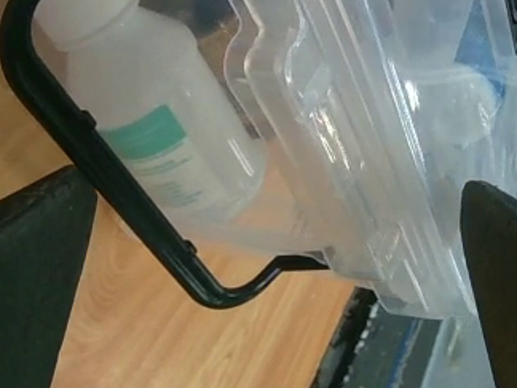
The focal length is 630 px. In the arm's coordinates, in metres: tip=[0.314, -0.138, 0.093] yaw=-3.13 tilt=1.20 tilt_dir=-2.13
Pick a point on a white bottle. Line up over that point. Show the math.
White bottle: at (139, 74)
Going straight down, the gripper lands at: (271, 185)
Error right in the image ≈ 0.002 m
Error up in the image ≈ 0.028 m
Image right, in the arm's axes = (cos(yaw), sin(yaw)) = (cos(-3.13), sin(-3.13)) = (-1.000, -0.012)
Image up, in the arm's axes = (-sin(yaw), cos(yaw)) = (0.012, -1.000)
Move = error right × image right + error up × image up = 0.002 × (-1.000, -0.012) + 0.028 × (0.012, -1.000) = (-0.002, -0.028) m
Target = tip + move = (0.314, -0.138) + (-0.002, -0.028) = (0.312, -0.166) m
Distance to move = √((-0.002)² + (-0.028)²) = 0.028 m
Lined up to begin with (within 0.02 m)? 0.028 ≥ 0.02, so no
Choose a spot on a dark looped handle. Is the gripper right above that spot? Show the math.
Dark looped handle: at (32, 82)
Going straight down, the gripper lands at: (271, 185)
Error right in the image ≈ -0.051 m
Error up in the image ≈ 0.022 m
Image right, in the arm's axes = (cos(yaw), sin(yaw)) = (cos(-3.13), sin(-3.13)) = (-1.000, -0.012)
Image up, in the arm's axes = (-sin(yaw), cos(yaw)) = (0.012, -1.000)
Move = error right × image right + error up × image up = -0.051 × (-1.000, -0.012) + 0.022 × (0.012, -1.000) = (0.051, -0.021) m
Target = tip + move = (0.314, -0.138) + (0.051, -0.021) = (0.365, -0.159) m
Distance to move = √(0.051² + (-0.021)²) = 0.055 m
Lined up (within 0.02 m)? 0.055 ≥ 0.02, so no
